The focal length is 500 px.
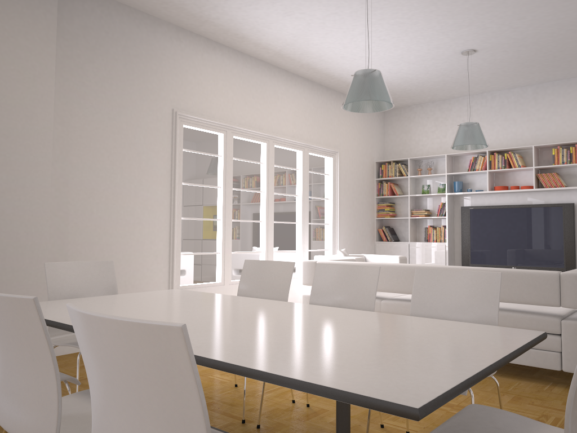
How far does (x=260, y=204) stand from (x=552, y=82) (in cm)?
488

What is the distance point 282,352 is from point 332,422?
1582 mm

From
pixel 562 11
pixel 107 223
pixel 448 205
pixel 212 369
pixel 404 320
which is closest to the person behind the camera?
pixel 404 320

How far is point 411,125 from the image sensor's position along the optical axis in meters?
9.12

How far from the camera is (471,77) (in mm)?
7500

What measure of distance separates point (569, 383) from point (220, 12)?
15.6 ft

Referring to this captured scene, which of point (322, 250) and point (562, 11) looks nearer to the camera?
point (562, 11)

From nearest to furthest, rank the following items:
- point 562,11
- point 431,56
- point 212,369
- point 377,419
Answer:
point 377,419 → point 212,369 → point 562,11 → point 431,56

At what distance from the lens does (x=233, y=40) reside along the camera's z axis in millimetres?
6140

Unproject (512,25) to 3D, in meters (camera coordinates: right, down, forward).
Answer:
(2.53, -2.04, 5.65)

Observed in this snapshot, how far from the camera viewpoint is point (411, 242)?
8.60 metres

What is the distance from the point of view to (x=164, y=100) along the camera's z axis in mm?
5558

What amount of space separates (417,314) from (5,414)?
78.6 inches

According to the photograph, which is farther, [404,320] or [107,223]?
[107,223]

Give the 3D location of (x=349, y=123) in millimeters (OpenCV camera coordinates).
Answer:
(1042, -1411, 8516)

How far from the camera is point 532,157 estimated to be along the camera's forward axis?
7708mm

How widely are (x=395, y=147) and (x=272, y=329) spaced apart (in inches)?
303

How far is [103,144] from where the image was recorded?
196 inches

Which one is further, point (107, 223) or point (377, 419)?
point (107, 223)

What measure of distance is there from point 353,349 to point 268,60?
5.73 meters

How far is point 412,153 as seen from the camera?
9.07 m

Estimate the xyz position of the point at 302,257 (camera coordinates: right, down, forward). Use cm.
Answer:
(21, 76, 740)

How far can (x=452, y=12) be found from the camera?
5.34 m
